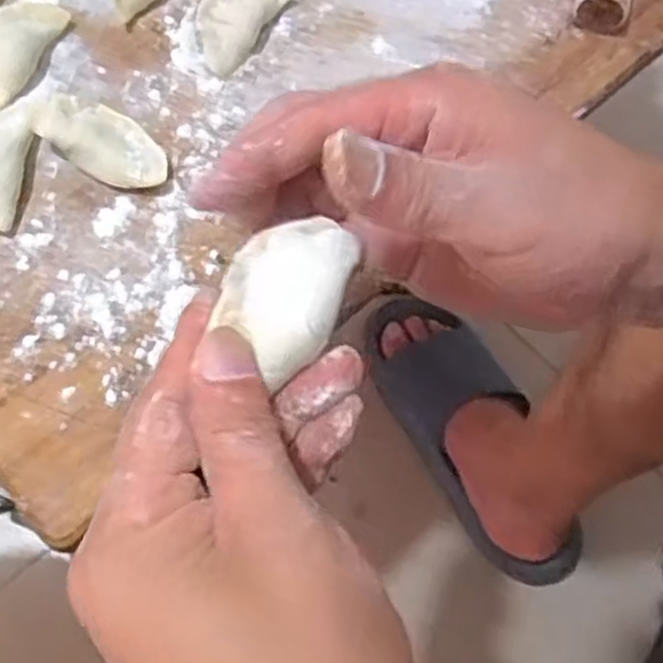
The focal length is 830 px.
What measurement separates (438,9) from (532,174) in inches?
9.81

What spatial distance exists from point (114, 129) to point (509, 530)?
520 millimetres

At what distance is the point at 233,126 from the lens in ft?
1.335

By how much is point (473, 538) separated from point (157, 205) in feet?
1.756

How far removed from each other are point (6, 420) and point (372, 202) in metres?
0.206

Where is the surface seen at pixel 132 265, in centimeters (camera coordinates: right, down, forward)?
(-9.3, -3.0, 37.6)

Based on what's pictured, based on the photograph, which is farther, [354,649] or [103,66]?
[103,66]

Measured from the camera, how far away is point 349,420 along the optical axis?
0.249 meters

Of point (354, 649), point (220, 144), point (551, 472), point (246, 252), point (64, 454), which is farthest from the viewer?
point (551, 472)

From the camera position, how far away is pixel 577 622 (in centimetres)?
79.2

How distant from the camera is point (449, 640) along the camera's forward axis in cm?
77.9

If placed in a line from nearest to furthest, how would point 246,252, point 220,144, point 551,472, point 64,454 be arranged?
point 246,252 < point 64,454 < point 220,144 < point 551,472

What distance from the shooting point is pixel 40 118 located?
371 millimetres

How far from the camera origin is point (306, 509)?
218mm

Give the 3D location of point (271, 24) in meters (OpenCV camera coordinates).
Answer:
(-0.032, -0.167, 0.432)

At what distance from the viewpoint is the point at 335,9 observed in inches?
17.33

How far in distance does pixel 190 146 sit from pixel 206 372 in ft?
0.657

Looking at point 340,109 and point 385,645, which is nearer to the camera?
point 385,645

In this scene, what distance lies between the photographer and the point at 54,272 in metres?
0.370

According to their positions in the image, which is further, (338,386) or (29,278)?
(29,278)

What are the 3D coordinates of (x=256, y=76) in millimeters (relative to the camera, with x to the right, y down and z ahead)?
(-39, -134, 420)

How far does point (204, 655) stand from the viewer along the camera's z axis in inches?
7.69

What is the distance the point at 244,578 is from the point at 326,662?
2.5 centimetres
